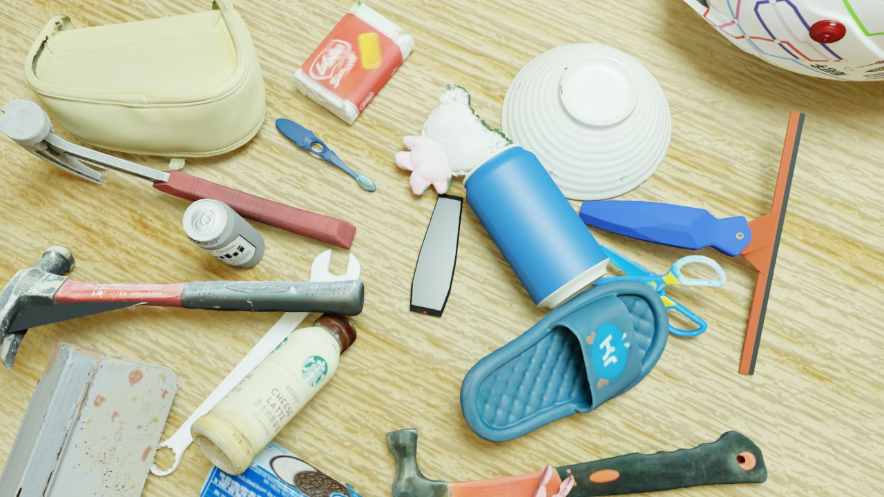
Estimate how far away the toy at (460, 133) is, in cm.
64.1
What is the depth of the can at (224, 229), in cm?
58.9
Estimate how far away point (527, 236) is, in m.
0.557
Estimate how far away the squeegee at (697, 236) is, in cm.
60.5
